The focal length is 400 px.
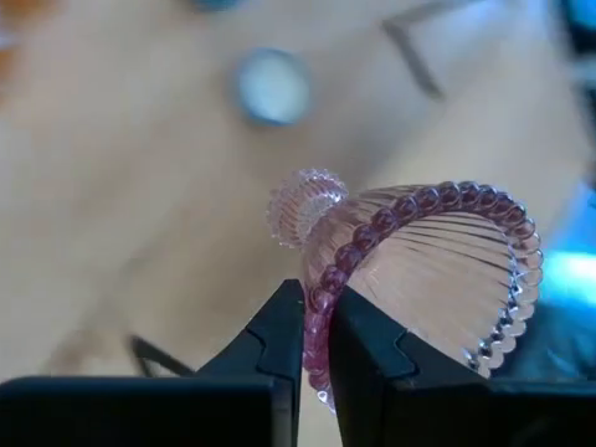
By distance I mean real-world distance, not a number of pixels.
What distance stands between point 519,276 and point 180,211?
279mm

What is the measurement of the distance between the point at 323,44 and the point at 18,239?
321 millimetres

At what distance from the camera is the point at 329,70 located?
1.344 ft

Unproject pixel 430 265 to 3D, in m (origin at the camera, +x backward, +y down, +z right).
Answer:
(-0.135, 0.014, 0.043)

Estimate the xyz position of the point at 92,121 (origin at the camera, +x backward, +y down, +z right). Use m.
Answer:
(-0.297, -0.078, -0.157)

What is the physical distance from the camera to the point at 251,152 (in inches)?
14.71

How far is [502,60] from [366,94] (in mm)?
253

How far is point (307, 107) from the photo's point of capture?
40.1cm

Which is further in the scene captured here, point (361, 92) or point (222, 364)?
point (361, 92)

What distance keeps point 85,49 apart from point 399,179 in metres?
0.350

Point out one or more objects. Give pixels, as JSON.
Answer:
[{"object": "purplish-pink glass holder", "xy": [419, 273]}]

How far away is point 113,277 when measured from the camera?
12.65 inches

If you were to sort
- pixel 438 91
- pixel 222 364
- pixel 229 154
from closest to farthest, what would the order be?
pixel 222 364 → pixel 229 154 → pixel 438 91

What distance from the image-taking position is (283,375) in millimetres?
58

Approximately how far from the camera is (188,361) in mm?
369

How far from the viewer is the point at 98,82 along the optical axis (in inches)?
11.62

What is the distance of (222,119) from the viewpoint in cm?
35.4

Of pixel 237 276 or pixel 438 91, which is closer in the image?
pixel 237 276
